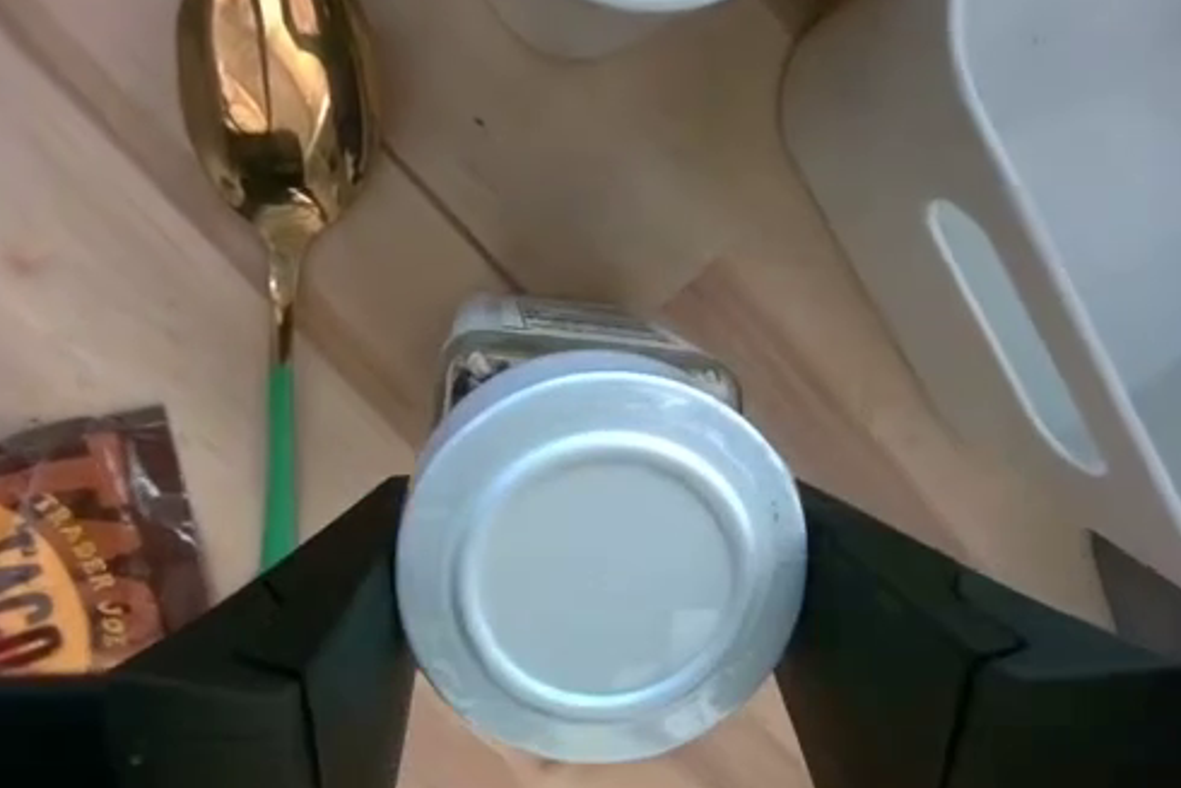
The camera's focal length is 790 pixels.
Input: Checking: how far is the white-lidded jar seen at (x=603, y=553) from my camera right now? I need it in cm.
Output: 8.1 centimetres.
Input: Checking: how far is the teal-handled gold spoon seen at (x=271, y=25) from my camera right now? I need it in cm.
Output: 14.3 centimetres.
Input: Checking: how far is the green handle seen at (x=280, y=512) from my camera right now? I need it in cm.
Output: 19.2 centimetres.
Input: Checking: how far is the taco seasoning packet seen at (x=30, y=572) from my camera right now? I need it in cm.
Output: 18.6 centimetres.
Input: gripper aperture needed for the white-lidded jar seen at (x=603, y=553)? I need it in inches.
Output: 1.7 inches
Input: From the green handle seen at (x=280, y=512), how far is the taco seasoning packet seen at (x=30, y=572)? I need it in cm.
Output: Somewhere around 6.0 centimetres.
